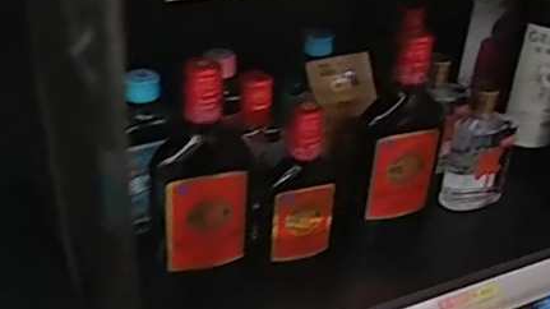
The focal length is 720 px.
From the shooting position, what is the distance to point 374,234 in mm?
653

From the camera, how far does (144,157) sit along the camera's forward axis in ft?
1.989

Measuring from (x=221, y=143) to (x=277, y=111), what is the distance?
8.39 inches

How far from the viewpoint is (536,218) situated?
74.2cm

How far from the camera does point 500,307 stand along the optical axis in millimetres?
626

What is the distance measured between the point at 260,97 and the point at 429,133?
0.480ft

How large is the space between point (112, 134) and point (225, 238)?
14.1cm

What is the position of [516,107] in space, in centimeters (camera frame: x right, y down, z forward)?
(26.0, -5.0, 78.7)

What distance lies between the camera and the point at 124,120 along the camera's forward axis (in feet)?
2.007

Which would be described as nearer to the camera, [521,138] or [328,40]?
[328,40]

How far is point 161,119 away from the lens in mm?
617

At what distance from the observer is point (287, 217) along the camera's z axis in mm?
585

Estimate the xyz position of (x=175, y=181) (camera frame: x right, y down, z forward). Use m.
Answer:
(-0.073, 0.020, 0.532)

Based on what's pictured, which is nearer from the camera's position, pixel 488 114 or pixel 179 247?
pixel 179 247

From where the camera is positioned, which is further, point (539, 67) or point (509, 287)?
point (539, 67)

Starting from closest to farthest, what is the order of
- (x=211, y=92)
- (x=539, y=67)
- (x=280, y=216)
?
1. (x=211, y=92)
2. (x=280, y=216)
3. (x=539, y=67)

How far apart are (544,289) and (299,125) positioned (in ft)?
0.955

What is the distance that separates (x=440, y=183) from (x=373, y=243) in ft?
0.389

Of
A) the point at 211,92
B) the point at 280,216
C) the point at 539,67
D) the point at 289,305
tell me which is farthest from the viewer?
the point at 539,67

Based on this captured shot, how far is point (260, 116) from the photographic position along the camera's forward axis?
1.989 ft

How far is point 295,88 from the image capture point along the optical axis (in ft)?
2.313

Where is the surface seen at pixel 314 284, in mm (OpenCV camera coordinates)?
(34, 113, 634)

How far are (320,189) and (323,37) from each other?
168 mm
